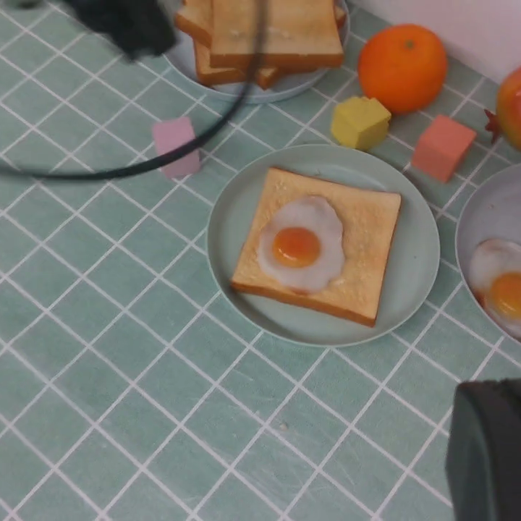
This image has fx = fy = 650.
Operator: how wide the plate seen at (342,165) is?
Robot: Side to side, the width of the plate seen at (342,165) is about 18.8 cm.
Operator: Work out how far the plate seen at (342,165) is from the camera's viewpoint.
Robot: The plate seen at (342,165) is at a depth of 57.6 cm.
